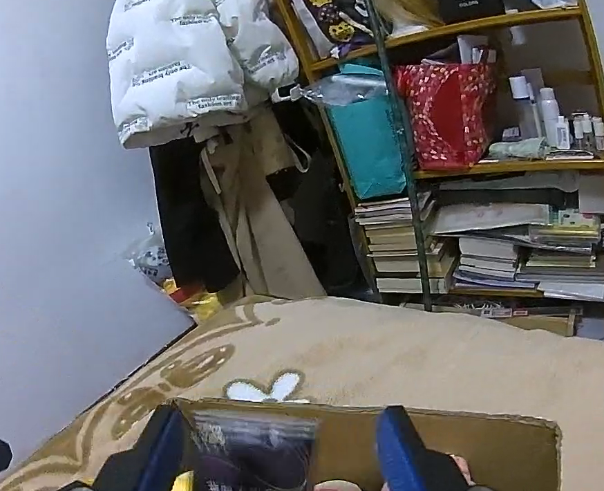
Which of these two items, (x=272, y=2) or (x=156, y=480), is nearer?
(x=156, y=480)

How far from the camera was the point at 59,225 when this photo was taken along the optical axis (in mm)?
1116

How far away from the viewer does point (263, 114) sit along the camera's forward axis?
1133 millimetres

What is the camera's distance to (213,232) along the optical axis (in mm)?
1166

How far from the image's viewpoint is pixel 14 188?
102.0 centimetres

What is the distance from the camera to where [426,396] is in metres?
0.350

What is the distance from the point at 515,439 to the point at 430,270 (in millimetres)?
910

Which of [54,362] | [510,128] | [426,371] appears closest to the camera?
[426,371]

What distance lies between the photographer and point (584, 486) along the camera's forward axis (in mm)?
208

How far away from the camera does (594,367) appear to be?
304 millimetres

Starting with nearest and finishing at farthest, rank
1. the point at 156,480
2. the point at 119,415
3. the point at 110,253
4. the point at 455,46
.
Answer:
the point at 156,480 → the point at 119,415 → the point at 455,46 → the point at 110,253

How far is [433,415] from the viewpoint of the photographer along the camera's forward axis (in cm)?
18.7

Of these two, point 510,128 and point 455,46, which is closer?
point 455,46

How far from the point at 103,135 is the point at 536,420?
1.345m

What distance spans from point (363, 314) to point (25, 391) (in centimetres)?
107.3

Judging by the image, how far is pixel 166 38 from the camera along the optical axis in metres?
0.817

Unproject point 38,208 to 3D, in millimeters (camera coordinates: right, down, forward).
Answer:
(-761, -132, 1070)

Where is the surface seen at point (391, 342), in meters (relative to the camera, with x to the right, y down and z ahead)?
(0.097, 0.102, 0.443)

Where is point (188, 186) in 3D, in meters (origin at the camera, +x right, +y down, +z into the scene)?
(-0.301, -0.163, 1.106)

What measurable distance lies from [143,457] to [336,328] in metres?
0.433

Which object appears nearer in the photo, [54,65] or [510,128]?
[510,128]

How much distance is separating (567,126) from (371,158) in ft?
1.591

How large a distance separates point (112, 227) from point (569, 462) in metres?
1.283
